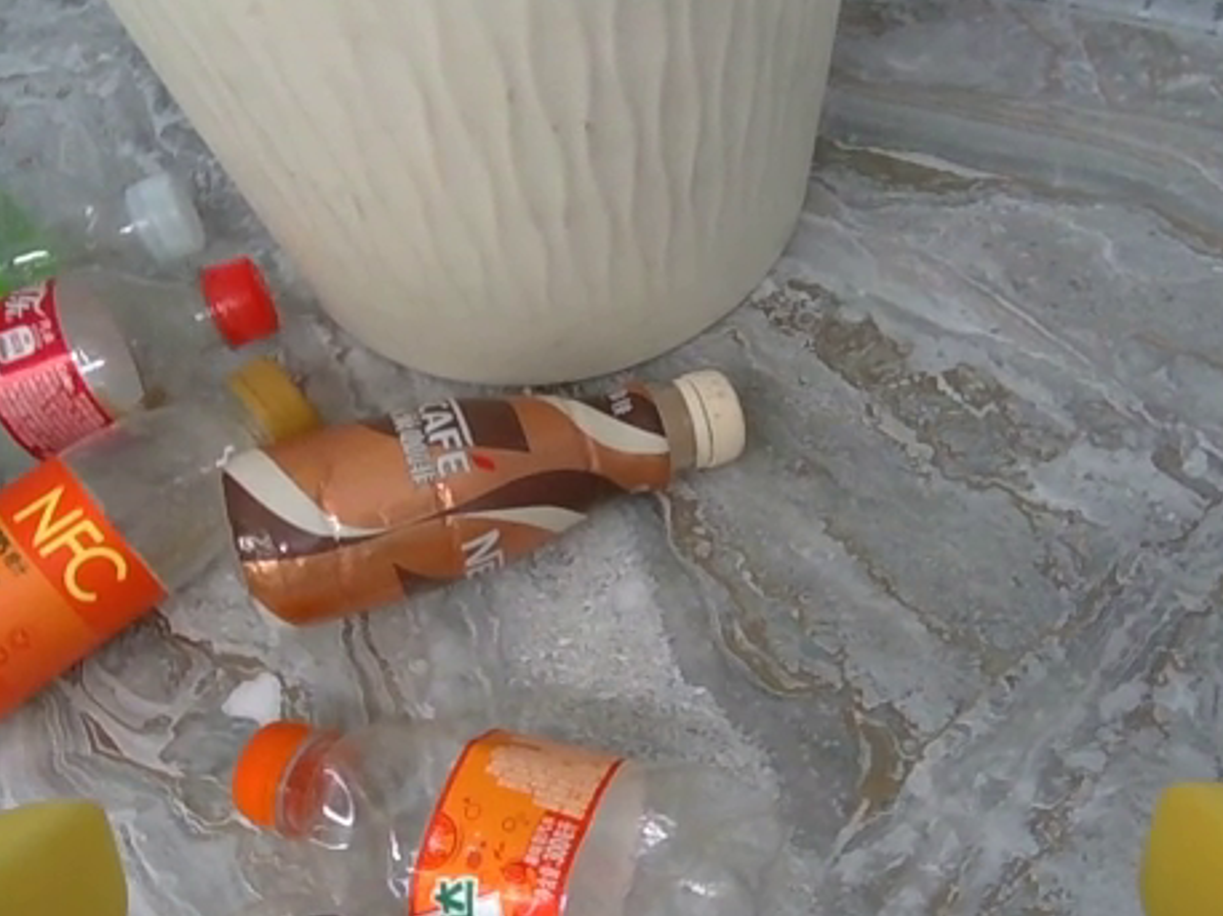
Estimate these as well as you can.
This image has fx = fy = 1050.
the brown coffee bottle seen at x=471, y=495 width estimate: 5.2 centimeters
the brown coffee bottle seen at x=471, y=495 real-world length: 16.2 centimeters
distance between the orange-capped bottle seen at x=524, y=847 and the brown coffee bottle seen at x=471, y=495: 10.3 centimeters
the brown coffee bottle seen at x=471, y=495 observed depth: 31.2 centimeters
the orange-capped bottle seen at x=524, y=847 distance from viewpoint: 25.7 centimeters
